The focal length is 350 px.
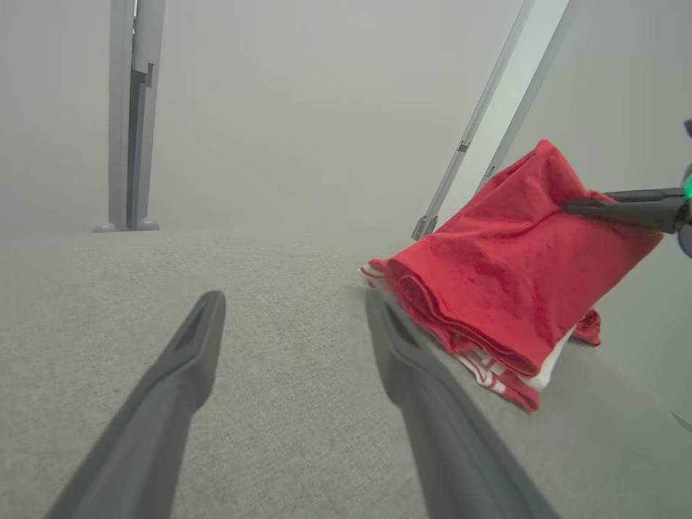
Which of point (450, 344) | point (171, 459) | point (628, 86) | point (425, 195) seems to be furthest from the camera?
point (425, 195)

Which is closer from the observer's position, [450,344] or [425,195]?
[450,344]

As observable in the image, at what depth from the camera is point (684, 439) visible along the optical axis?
1.156 ft

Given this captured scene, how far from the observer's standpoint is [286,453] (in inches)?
6.81

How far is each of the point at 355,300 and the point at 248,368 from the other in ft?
0.481

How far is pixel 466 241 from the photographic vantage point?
33.7cm

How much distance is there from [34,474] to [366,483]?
14.9 cm

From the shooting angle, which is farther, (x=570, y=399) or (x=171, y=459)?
(x=570, y=399)

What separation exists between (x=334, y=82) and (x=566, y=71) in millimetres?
553

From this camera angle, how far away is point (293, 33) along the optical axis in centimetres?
64.4

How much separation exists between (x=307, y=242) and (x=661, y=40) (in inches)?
34.01

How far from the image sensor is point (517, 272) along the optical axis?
0.325m

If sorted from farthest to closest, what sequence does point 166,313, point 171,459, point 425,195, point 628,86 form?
point 425,195, point 628,86, point 166,313, point 171,459

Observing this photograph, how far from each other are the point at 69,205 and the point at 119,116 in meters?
0.161

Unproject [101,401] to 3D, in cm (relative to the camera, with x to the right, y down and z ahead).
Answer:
(-12.0, 7.0, 15.5)

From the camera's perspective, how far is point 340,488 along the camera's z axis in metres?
0.169

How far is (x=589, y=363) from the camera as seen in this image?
430 mm

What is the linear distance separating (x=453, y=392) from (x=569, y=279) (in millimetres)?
304

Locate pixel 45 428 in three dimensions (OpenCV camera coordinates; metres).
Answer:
(-0.133, 0.075, 0.134)

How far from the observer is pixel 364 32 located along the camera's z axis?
753mm

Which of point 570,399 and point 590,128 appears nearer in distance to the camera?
point 570,399

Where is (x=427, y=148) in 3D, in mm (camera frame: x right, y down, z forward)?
(242, -335, 1122)

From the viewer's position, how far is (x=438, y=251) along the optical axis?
0.343 meters
